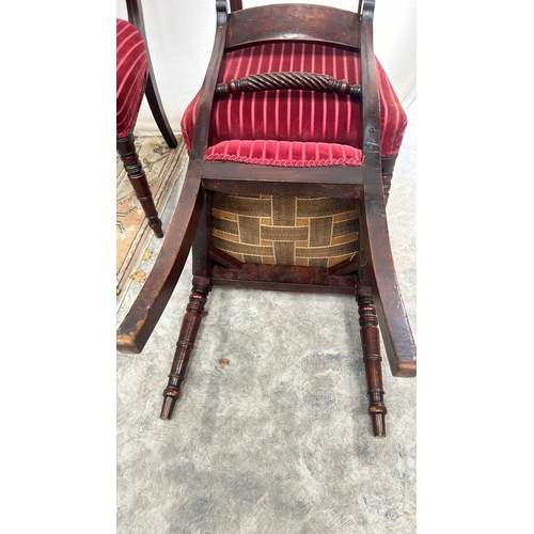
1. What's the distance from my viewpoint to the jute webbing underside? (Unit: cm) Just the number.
115.2
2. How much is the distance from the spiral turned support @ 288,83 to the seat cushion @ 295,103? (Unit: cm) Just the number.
11.0
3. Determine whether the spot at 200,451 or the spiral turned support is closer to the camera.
spiral turned support
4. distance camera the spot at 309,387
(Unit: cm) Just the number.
128.2
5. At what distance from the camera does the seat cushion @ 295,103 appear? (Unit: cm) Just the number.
112.9
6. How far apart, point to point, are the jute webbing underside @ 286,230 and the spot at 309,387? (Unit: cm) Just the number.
39.9
